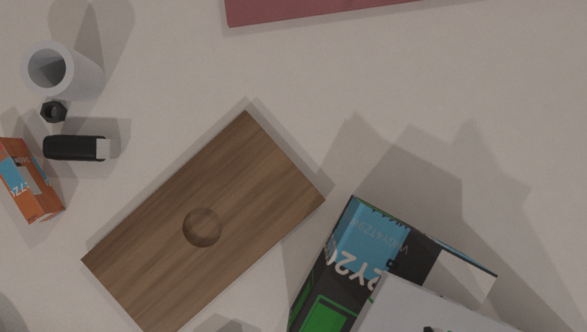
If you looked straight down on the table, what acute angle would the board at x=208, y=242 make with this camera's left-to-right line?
Approx. 42°
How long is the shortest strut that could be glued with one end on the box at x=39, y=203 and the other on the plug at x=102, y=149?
Approx. 0.5 inches
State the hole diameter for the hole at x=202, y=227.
Approx. 1.0 inches
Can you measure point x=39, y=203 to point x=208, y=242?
Approx. 4.1 inches
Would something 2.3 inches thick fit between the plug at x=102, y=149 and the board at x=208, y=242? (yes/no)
No
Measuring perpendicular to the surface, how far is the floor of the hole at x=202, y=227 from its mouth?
Approx. 0.2 inches
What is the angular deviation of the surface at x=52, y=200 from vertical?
Approx. 0°
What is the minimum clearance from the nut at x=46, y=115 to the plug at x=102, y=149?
Approx. 0.4 inches
